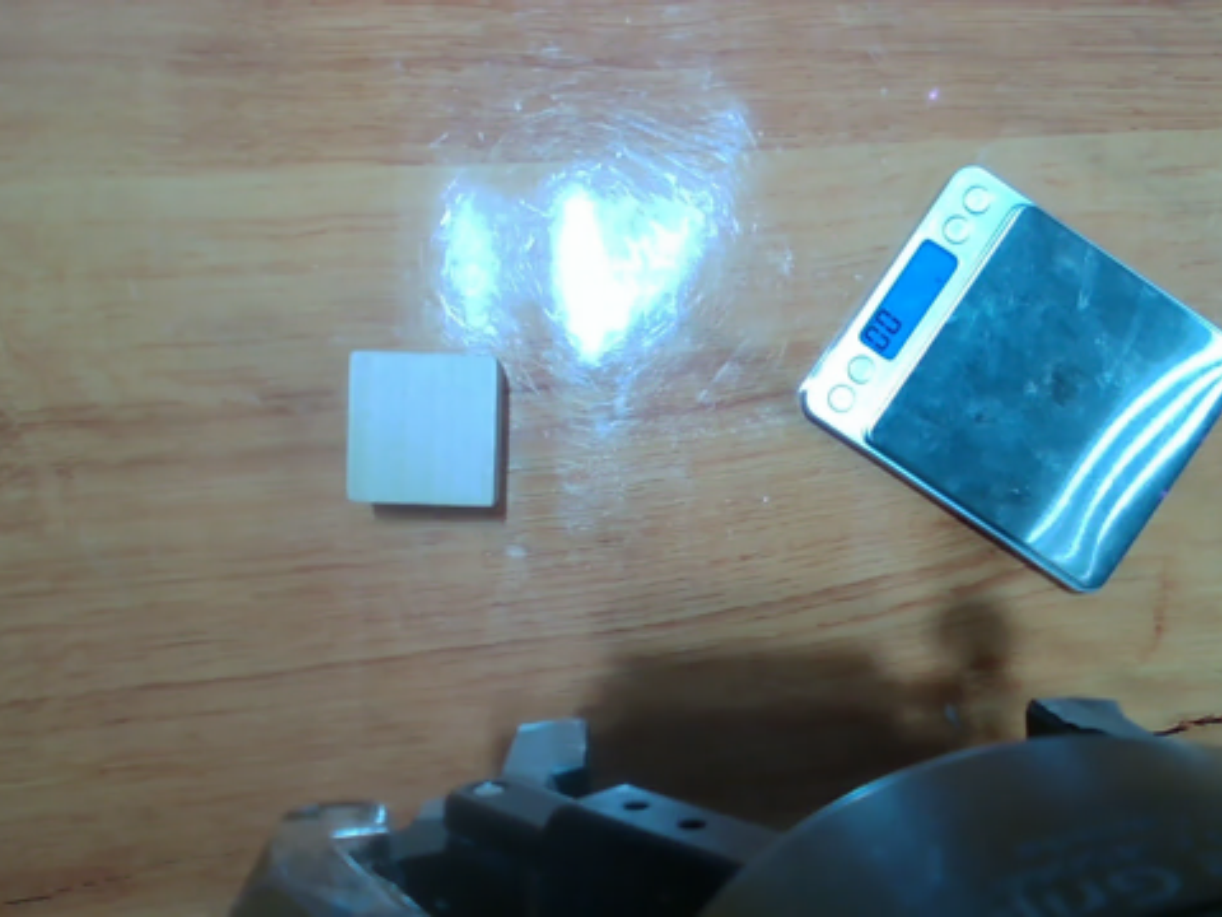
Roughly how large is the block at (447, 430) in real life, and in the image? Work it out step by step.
Real span ~ 5.0 cm
Edges: (350, 427), (503, 432)
Span in pixels = sqrt((503 - 350)**2 + (432 - 427)**2) = 153 px
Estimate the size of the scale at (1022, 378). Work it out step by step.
Real span ~ 12.4 cm
Edges: (882, 284), (1173, 481)
Span in pixels = sqrt((1173 - 882)**2 + (481 - 284)**2) = 351 px
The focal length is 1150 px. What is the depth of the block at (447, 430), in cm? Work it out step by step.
Depth = focal length * real span / span in pixels = 1150 * 5.0 / 153 = 37.6 cm
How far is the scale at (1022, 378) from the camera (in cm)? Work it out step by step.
Depth = focal length * real span / span in pixels = 1150 * 12.4 / 351 = 40.6 cm
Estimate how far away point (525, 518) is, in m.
0.427
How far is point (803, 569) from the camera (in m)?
0.426
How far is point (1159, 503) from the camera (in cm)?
42.4
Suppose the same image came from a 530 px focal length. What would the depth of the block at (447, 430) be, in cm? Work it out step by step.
Depth = focal length * real span / span in pixels = 530 * 5.0 / 153 = 17.3 cm
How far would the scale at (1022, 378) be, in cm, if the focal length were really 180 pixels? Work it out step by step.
Depth = focal length * real span / span in pixels = 180 * 12.4 / 351 = 6.4 cm
